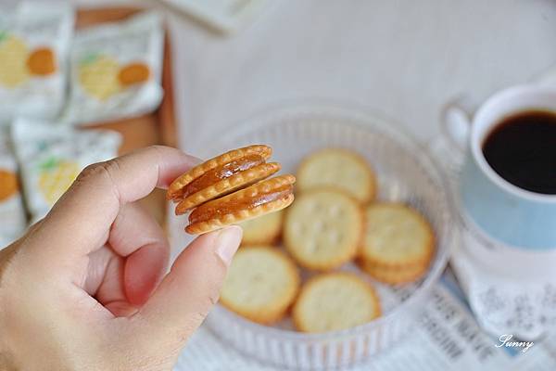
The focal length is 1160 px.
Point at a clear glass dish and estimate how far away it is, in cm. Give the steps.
Position in the image: (393, 185)
Edges: (322, 368), (358, 107)
Size in the image = √((358 - 322)² + (368 - 107)²) = 263 px
Real size ≈ 16.2 cm
Distance from the camera = focal length × real size / size in the image = 1160 × 16.2 / 263 = 71.5 cm
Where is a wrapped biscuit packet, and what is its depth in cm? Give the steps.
Position in the image: (116, 70)
Edges: (77, 122), (157, 14)
Size in the image = √((157 - 77)² + (122 - 14)²) = 134 px
Real size ≈ 9.0 cm
Distance from the camera = focal length × real size / size in the image = 1160 × 9.0 / 134 = 77.9 cm
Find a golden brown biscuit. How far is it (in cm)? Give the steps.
Position in the image: (243, 205)
Edges: (185, 227), (295, 181)
Size in the image = √((295 - 185)² + (227 - 181)²) = 119 px
Real size ≈ 5.4 cm
Distance from the camera = focal length × real size / size in the image = 1160 × 5.4 / 119 = 52.6 cm
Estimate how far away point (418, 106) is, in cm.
75.5
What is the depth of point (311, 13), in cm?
80.5
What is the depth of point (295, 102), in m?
0.759
